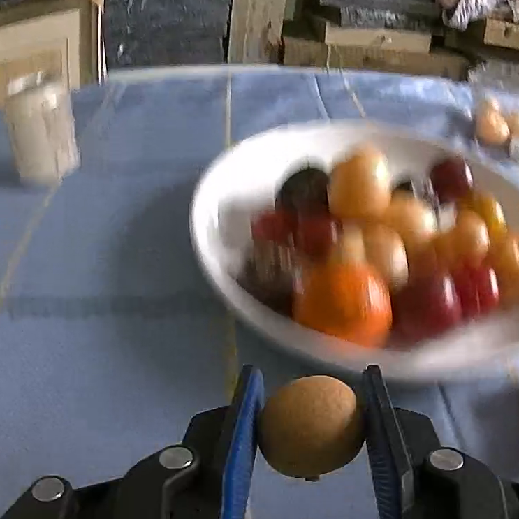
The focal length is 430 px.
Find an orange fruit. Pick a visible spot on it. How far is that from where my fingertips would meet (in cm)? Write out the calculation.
Where the fingertips would meet: pixel (311, 380), depth ~ 13.1 cm
Orange fruit: pixel (343, 299), depth ~ 18.5 cm
Ahead = object depth - fingertip depth = 18.5 - 13.1 = 5.4 cm
Right of the fingertips ~ 1.4 cm
Down from the fingertips ~ -2.2 cm
Distance = sqrt(ahead**2 + right**2 + down**2) = sqrt(5.4**2 + 1.4**2 + (-2.2)**2) = 6.0 cm
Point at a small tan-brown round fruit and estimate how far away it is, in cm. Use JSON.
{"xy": [311, 425], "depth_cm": 9.8}
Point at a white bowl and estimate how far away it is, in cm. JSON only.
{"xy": [242, 182], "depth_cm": 29.8}
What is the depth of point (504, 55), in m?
1.177
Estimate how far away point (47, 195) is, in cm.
30.9
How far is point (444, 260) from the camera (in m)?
0.243
